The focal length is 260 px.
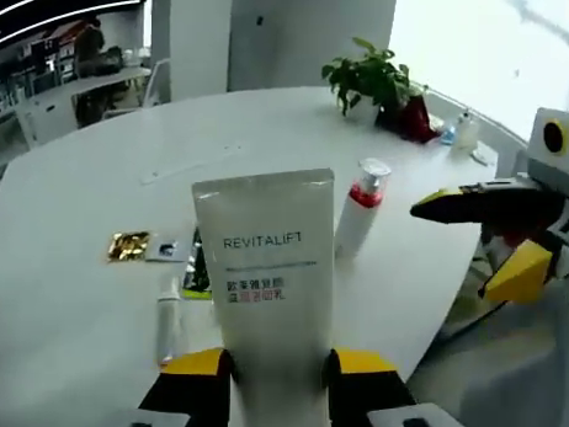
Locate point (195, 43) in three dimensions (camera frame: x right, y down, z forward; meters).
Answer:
(-0.916, -1.858, 2.269)

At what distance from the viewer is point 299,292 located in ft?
0.306

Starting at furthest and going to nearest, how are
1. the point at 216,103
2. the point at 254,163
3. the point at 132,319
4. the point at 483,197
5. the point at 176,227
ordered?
1. the point at 216,103
2. the point at 254,163
3. the point at 176,227
4. the point at 132,319
5. the point at 483,197

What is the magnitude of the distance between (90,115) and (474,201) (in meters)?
3.605

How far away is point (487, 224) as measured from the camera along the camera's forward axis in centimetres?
17.6

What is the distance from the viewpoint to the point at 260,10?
8.877 ft

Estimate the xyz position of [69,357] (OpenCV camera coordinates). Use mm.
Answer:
(-266, 176, 204)

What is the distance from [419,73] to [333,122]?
176.9 centimetres

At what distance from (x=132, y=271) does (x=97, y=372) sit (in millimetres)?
161

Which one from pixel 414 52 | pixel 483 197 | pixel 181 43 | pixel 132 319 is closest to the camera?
pixel 483 197

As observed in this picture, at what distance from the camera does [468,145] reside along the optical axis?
102.7 centimetres

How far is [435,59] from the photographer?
177.8cm

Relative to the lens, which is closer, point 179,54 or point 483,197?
point 483,197

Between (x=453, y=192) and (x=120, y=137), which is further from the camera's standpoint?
(x=120, y=137)

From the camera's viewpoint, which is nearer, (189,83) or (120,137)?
(120,137)

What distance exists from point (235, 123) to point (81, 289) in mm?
686

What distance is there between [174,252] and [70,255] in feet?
0.640

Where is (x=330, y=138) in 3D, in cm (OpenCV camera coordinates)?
(14.9, -24.1, 80.6)

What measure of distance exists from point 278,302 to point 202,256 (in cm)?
30.1

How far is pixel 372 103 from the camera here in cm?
91.0

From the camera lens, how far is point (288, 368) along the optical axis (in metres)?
0.095

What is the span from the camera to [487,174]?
35.22 inches

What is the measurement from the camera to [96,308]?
269 mm
